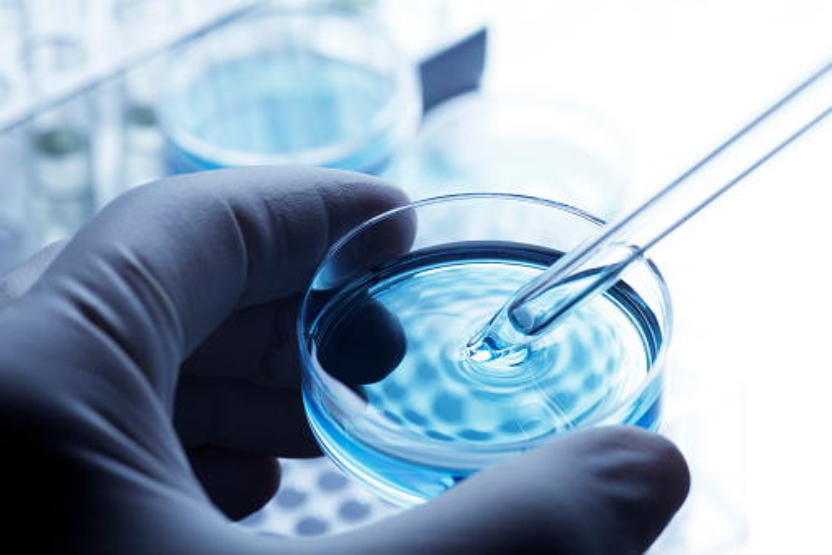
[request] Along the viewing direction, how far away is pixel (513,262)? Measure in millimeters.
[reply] 300 mm
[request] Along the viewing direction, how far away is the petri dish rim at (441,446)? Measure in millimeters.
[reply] 251 mm
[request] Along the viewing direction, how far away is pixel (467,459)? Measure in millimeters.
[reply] 254 mm
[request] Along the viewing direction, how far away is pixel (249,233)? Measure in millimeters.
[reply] 289 mm
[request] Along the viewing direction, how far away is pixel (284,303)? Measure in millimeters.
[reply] 314 mm
